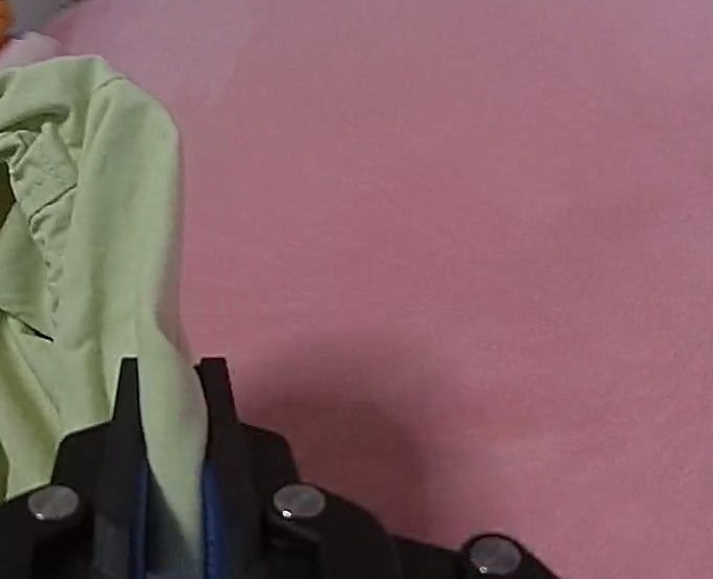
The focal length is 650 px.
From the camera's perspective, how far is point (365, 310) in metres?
0.31

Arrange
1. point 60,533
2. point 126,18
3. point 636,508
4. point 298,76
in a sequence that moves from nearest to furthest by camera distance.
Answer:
point 60,533 → point 636,508 → point 298,76 → point 126,18

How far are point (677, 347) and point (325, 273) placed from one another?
189 mm

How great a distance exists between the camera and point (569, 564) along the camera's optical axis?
19.1cm

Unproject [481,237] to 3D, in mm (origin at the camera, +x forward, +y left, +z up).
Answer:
(294, -58, 23)

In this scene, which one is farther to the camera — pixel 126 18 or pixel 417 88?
pixel 126 18

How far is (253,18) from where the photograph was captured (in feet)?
2.02

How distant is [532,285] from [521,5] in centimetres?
20.5

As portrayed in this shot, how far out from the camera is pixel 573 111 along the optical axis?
11.82 inches

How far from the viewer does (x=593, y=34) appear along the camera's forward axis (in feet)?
1.05

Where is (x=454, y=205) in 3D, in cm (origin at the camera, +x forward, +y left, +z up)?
(31.5, -4.9, 4.0)

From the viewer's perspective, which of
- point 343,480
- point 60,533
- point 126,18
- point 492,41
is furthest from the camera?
point 126,18

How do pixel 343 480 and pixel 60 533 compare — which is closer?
pixel 60 533

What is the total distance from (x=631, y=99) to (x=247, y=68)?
372mm

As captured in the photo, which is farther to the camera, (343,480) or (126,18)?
(126,18)

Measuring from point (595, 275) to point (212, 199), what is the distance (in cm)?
29.4

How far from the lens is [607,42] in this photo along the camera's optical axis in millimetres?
311

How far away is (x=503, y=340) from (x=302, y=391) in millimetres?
99

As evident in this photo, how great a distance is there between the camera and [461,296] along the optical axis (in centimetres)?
28.2

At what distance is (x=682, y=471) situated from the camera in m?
0.19

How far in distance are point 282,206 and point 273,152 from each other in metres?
0.06

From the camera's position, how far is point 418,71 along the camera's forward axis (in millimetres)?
395

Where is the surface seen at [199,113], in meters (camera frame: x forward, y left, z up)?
(0.554, 0.139, 0.159)
